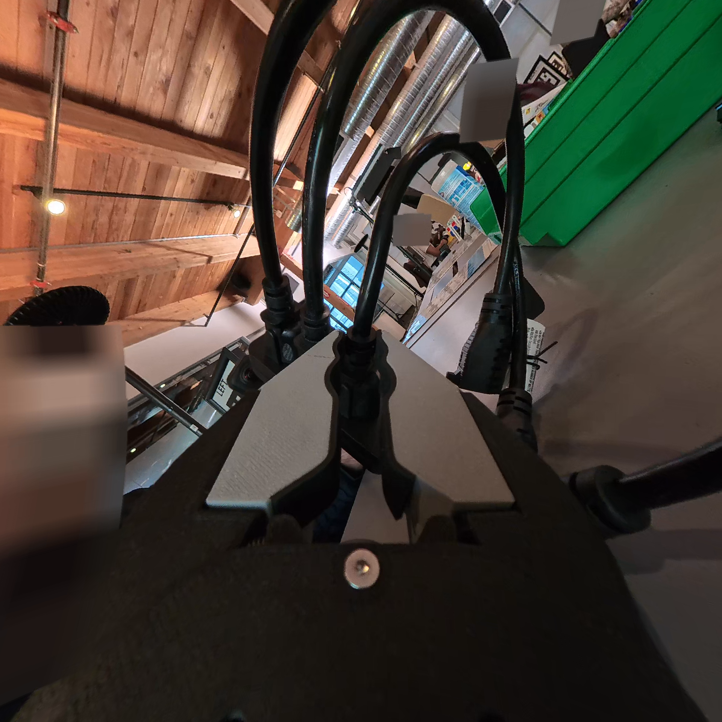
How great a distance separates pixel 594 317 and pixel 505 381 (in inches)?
2.86

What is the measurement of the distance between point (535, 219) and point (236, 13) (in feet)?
12.715

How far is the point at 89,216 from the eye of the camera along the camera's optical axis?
2.769 m

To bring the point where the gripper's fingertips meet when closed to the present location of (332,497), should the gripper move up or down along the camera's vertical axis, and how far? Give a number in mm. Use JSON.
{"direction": "down", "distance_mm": 50}

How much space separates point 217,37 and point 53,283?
253.7cm

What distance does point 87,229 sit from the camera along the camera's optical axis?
111.83 inches

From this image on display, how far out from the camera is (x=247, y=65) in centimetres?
302.3

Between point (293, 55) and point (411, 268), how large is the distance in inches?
167.96

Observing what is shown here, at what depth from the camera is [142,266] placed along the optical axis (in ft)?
10.610

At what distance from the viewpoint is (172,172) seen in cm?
315.5

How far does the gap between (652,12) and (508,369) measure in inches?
12.73

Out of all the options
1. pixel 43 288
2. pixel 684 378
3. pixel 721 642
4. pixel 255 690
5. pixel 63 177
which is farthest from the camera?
pixel 63 177

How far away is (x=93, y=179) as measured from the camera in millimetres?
2574

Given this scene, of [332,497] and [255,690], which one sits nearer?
[255,690]

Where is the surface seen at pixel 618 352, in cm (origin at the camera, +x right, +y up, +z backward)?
(13.6, 0.4, -16.0)

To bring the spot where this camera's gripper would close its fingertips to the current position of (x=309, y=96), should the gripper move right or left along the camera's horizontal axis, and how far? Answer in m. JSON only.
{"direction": "left", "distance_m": 0.677}

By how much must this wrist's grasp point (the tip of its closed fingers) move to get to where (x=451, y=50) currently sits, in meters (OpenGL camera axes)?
(1.451, 4.989, -4.724)

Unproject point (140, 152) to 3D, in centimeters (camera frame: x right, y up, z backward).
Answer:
(-172.4, 163.3, -236.8)

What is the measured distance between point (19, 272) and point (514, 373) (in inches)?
138.72

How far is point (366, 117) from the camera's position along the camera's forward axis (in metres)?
4.038

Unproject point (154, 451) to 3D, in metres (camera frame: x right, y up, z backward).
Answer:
(-2.611, -1.138, -3.828)

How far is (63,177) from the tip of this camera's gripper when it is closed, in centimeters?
352.8

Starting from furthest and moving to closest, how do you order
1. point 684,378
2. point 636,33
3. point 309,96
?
1. point 309,96
2. point 636,33
3. point 684,378

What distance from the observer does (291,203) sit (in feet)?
15.822

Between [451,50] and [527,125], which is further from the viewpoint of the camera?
[451,50]

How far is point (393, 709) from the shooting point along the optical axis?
37mm

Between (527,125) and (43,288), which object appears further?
(43,288)
